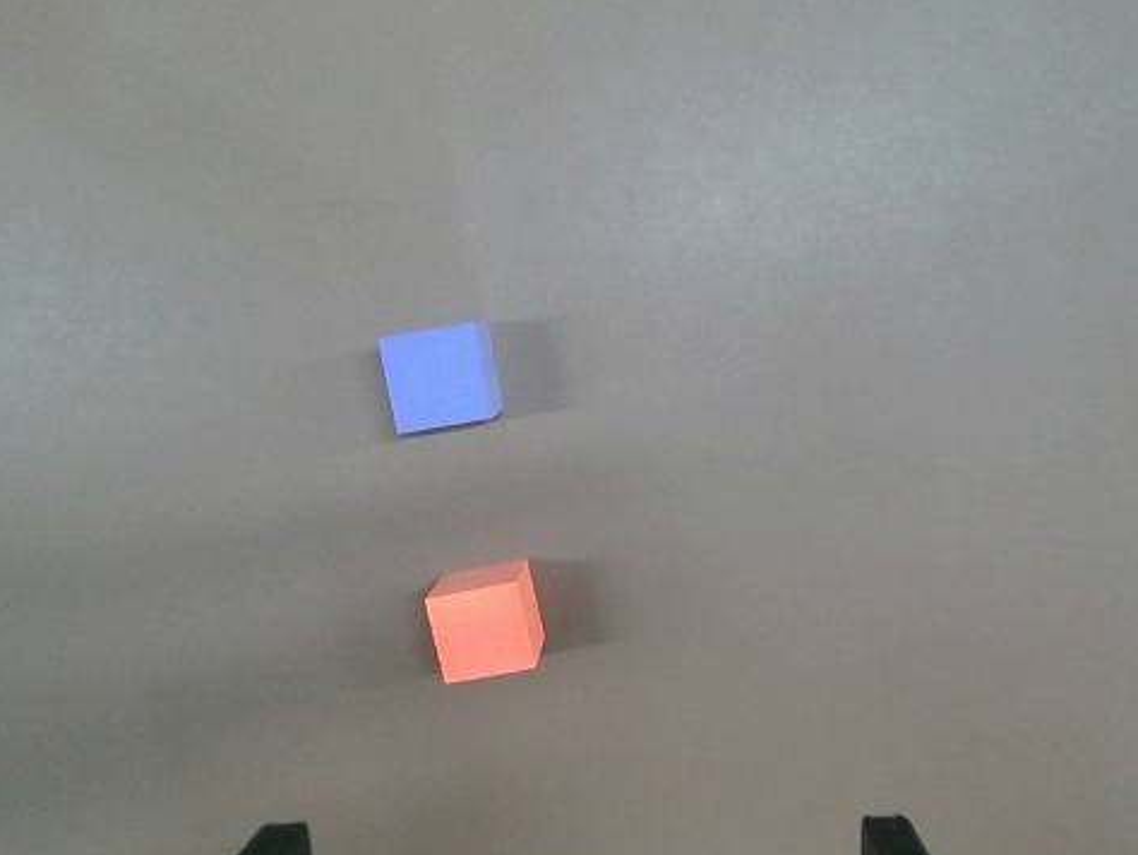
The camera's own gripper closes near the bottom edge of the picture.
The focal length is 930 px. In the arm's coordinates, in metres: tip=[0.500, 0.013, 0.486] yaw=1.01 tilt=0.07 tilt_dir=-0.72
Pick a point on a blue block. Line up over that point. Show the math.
Blue block: at (442, 378)
Spot straight below the gripper: (634, 452)
Error right in the image ≈ -0.117 m
Error up in the image ≈ 0.055 m
Image right, in the arm's axes = (cos(yaw), sin(yaw)) = (cos(1.01), sin(1.01)) = (0.532, 0.847)
Image up, in the arm's axes = (-sin(yaw), cos(yaw)) = (-0.847, 0.532)
Move = error right × image right + error up × image up = -0.117 × (0.532, 0.847) + 0.055 × (-0.847, 0.532) = (-0.109, -0.070) m
Target = tip + move = (0.500, 0.013) + (-0.109, -0.070) = (0.391, -0.057) m
Distance to move = √((-0.109)² + (-0.070)²) = 0.130 m
Already lined up (within 0.02 m)? 0.130 ≥ 0.02, so no
